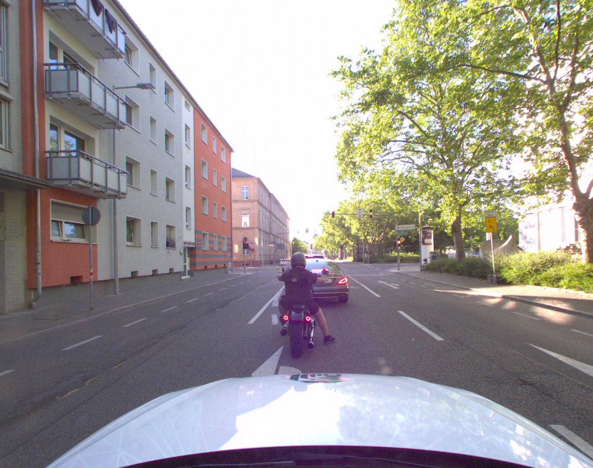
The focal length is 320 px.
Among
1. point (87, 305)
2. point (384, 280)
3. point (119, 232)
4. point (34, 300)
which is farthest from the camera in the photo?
point (384, 280)

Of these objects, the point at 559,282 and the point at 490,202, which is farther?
the point at 490,202

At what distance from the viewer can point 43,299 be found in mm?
10356

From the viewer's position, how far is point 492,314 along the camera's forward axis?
765cm

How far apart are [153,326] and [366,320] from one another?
5.01 m

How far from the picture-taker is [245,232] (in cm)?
4927

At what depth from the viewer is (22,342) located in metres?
6.44

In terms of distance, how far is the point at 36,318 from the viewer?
8726 mm

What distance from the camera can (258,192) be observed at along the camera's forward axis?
50.8m

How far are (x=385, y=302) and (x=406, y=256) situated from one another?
4394cm

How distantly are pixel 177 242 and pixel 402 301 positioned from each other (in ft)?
47.8

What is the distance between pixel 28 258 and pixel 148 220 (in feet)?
22.1

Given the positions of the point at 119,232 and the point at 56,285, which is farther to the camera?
the point at 119,232

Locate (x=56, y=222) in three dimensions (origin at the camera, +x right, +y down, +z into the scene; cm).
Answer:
(-833, -36, 1148)

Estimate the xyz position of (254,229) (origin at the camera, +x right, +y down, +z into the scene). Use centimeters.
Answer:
(-630, -59, 4916)

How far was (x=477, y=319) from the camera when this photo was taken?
7.09 m

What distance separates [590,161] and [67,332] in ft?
66.8

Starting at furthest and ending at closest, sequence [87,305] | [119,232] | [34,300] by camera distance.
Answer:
[119,232], [87,305], [34,300]

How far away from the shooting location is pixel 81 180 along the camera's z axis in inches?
428

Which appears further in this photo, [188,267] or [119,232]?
[188,267]

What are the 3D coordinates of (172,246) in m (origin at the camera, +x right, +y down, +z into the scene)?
(-7.23, 0.76, 18.91)

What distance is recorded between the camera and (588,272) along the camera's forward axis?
9.96m

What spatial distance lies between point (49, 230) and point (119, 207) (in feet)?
12.6
